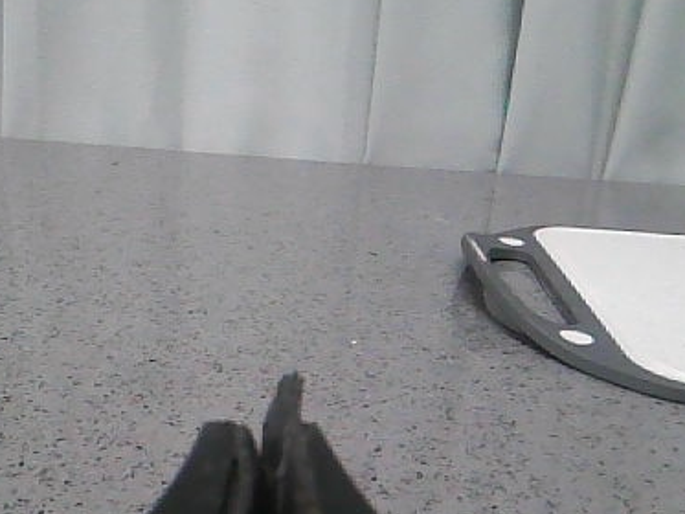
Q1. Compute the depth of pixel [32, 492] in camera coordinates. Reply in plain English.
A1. Seen from the camera, pixel [32, 492] lies at a depth of 28.2 cm.

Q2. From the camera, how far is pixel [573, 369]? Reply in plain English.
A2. Pixel [573, 369] appears at a camera distance of 41.5 cm.

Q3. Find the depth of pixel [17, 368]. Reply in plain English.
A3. From the lens, pixel [17, 368] is about 36.2 cm away.

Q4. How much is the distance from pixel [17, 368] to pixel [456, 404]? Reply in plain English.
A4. The vector from pixel [17, 368] to pixel [456, 404] has a length of 18.1 cm.

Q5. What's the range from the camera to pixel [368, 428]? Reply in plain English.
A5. The z-distance from the camera to pixel [368, 428] is 34.3 cm.

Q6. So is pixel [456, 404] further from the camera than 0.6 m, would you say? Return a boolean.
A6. false

